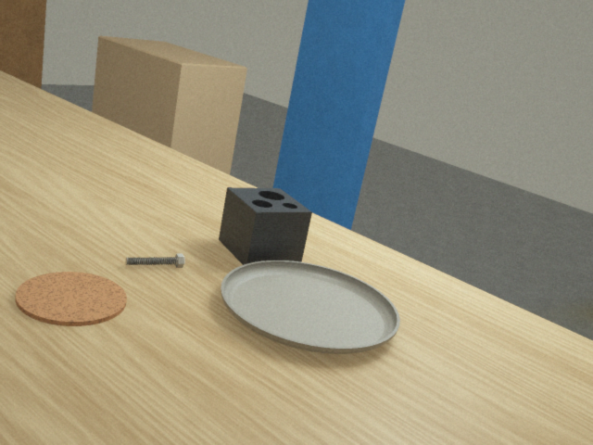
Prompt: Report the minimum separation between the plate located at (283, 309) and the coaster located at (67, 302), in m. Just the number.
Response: 0.081

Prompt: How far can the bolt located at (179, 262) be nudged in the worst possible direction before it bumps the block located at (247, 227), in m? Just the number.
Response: 0.065

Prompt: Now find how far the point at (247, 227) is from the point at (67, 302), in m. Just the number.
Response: 0.202

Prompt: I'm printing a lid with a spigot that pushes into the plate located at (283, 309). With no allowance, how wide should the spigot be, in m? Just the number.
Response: 0.162

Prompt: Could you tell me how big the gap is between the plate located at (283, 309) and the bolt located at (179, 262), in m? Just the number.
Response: 0.049

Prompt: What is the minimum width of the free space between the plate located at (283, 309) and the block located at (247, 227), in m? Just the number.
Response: 0.012

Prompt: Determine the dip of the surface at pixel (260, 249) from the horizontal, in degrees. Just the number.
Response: 90

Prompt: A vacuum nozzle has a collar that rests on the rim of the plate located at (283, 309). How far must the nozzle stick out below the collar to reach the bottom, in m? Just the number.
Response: 0.010

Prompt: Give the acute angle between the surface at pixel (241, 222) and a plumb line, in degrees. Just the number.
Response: 0

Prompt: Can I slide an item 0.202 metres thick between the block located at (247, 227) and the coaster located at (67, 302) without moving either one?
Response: No

